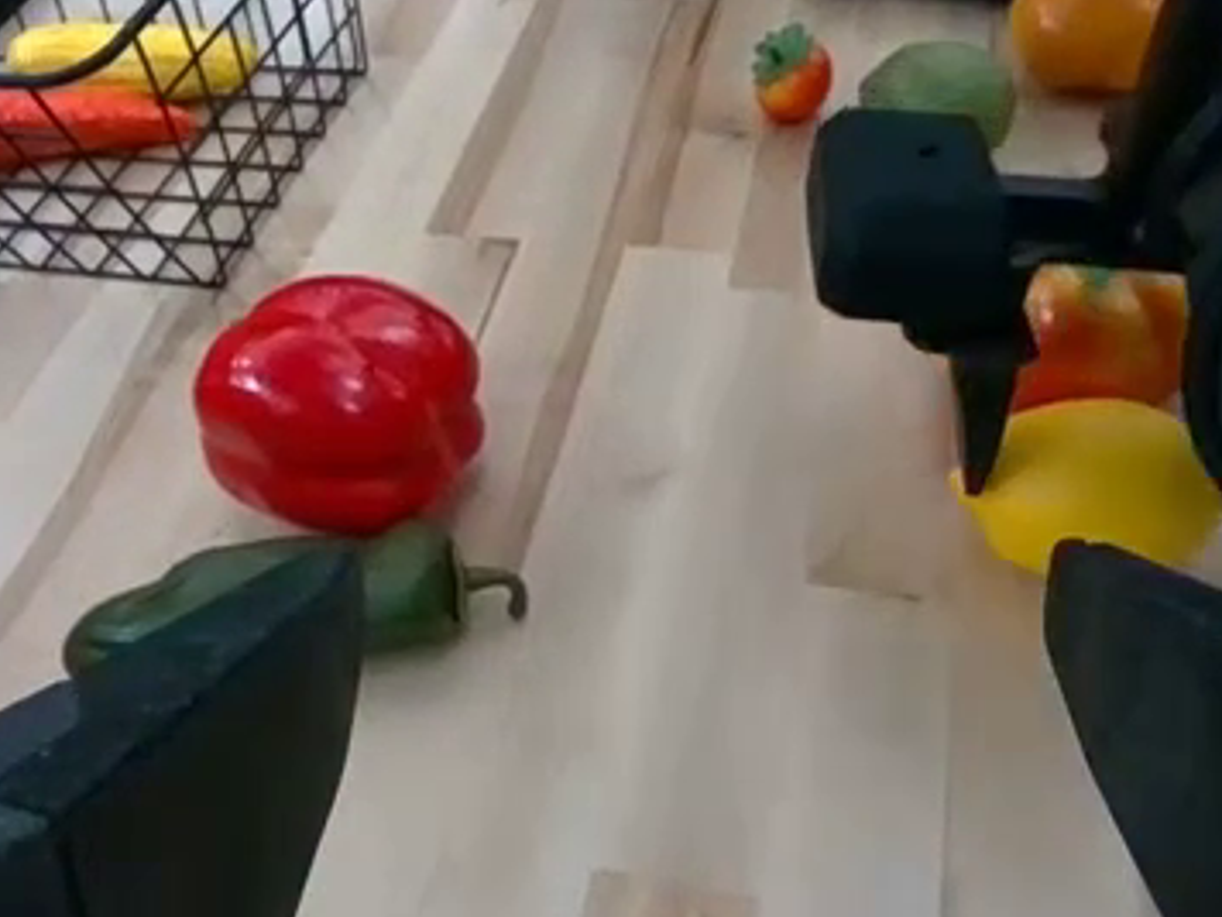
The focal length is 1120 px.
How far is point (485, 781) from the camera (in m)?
0.310
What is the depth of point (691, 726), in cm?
31.2
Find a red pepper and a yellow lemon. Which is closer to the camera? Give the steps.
Red pepper: pixel (338, 379), depth ≈ 32.5 cm
Yellow lemon: pixel (1100, 479), depth ≈ 29.5 cm
Comparison: 29.5 < 32.5
Closer to the camera: yellow lemon
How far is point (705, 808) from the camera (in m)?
0.297
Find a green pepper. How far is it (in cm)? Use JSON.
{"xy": [420, 585], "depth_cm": 32.0}
